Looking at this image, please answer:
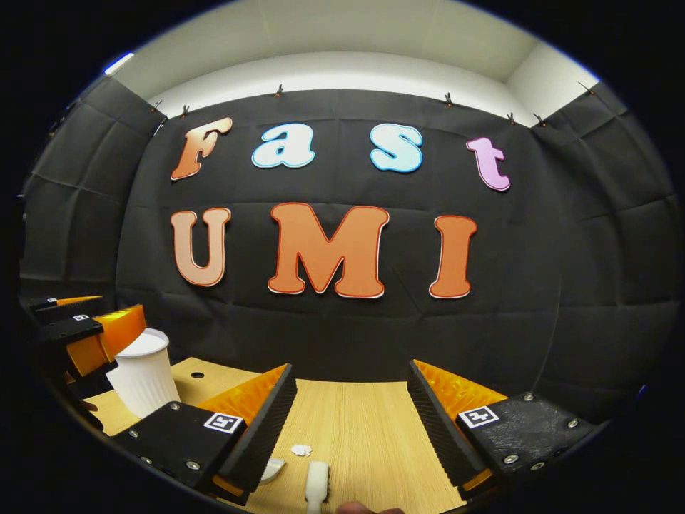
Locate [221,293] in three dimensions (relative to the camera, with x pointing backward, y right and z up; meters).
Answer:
(-0.670, -0.399, -0.132)

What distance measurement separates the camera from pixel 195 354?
680 millimetres

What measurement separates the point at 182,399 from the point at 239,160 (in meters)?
0.889

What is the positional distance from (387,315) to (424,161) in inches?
21.85

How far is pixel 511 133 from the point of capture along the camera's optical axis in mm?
618

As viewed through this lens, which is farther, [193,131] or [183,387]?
[193,131]

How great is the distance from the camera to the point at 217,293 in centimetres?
67.2

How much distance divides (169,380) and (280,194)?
663 millimetres

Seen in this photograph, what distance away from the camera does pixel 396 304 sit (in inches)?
25.33

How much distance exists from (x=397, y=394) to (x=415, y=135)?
0.951m

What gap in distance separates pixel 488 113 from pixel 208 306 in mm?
1395

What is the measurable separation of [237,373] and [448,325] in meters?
0.746

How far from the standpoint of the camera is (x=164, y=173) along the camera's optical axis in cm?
67.2

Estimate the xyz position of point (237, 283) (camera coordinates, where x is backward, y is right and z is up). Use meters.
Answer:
(-0.666, -0.334, -0.095)

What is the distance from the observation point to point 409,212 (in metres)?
0.638

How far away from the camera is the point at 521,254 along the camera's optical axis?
61.6 centimetres

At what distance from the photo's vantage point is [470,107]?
63.4 centimetres

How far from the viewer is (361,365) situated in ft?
2.142

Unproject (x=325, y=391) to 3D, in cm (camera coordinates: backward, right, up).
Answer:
(-59.0, -5.5, -46.9)
